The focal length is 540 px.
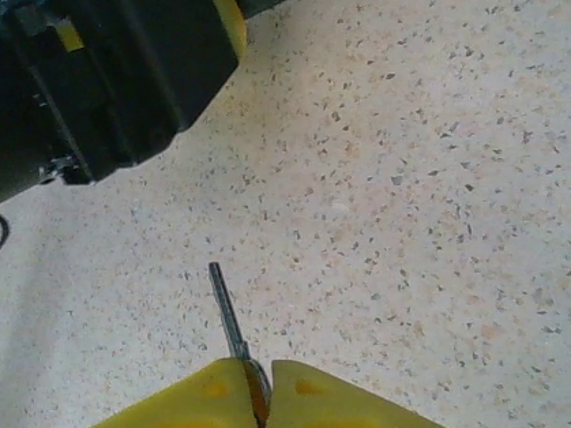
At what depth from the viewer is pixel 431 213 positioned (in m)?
0.184

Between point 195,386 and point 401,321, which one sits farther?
point 401,321

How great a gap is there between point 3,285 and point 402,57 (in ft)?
1.548

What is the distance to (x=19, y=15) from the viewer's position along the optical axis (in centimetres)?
16.1

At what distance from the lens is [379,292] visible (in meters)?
0.198

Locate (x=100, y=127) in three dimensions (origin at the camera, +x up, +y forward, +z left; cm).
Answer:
(2.9, 17.5, 6.2)

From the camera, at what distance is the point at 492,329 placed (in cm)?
16.8

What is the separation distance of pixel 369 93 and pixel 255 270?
0.096 m

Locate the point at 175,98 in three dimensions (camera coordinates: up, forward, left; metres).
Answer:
(0.040, 0.183, 0.038)

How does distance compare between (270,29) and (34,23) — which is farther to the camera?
(270,29)

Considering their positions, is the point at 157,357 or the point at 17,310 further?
the point at 17,310

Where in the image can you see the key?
[228,314]

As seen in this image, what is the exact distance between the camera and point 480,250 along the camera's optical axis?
0.563 feet

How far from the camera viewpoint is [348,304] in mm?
208

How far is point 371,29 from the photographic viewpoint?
8.12 inches

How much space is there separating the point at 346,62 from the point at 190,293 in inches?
5.73

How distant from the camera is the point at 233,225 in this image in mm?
260

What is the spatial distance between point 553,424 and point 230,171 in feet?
0.557
